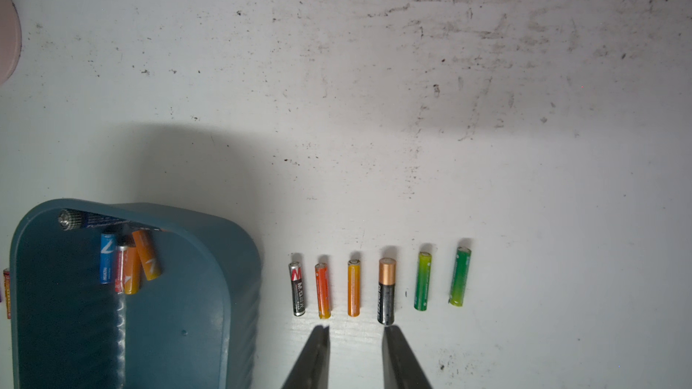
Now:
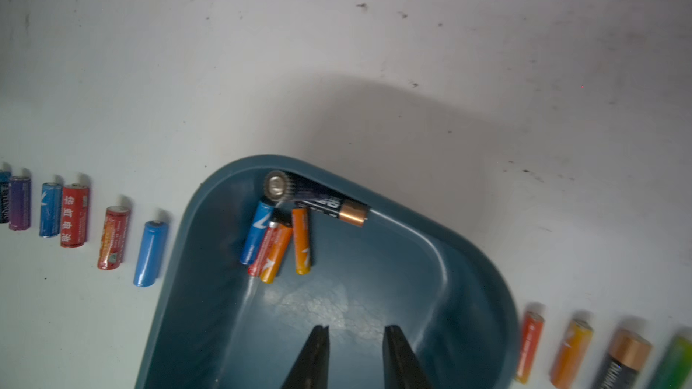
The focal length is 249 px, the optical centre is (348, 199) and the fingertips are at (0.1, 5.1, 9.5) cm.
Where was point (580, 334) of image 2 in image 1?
[349, 269]
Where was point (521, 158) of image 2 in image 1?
[280, 152]
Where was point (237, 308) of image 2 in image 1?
[117, 321]
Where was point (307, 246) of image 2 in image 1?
[151, 258]
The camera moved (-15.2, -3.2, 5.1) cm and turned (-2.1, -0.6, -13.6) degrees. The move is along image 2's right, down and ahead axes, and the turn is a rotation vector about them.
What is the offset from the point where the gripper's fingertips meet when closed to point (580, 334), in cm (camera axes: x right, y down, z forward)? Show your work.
In image 1: (349, 269)
Lens distortion: small
Without the rotation = (349, 269) rotated by (2.1, 0.6, 13.6) degrees = (336, 258)
Shift in x = 336 - 580 = -244 px
Pixels from centre = 336 - 348 = -12 px
Depth = (focal length * move right - pixels from centre * move ahead) / shift = (249 * (-15.2) - (-12) * 5.1) / (-244) = (-3784.8 - (-61.2)) / (-244) = -3723.6 / (-244) = 15.3 cm
Right of the camera: about 14.3 cm
Down from the camera: about 7.8 cm
Offset = (right, down, depth) - fingertips = (14.3, 7.8, 15.3) - (0.1, 5.1, 9.5) = (14.2, 2.7, 5.8) cm
Is that point where the fingertips would close? no
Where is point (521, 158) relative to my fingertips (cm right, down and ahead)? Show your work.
In image 1: (280, 152)
Lens distortion: small
Without the rotation = (280, 152) rotated by (2.1, 0.6, 13.6) degrees = (296, 128)
Shift in x = 296 - 521 = -225 px
Pixels from centre = 296 - 348 = -52 px
Depth = (focal length * move right - pixels from centre * move ahead) / shift = (249 * (-15.2) - (-52) * 5.1) / (-225) = (-3784.8 - (-265.2)) / (-225) = -3519.6 / (-225) = 15.6 cm
Right of the camera: about 10.9 cm
Down from the camera: about -2.4 cm
Offset = (right, down, depth) - fingertips = (10.9, -2.4, 15.6) - (0.1, 5.1, 9.5) = (10.8, -7.5, 6.1) cm
Is that point where the fingertips would close? no
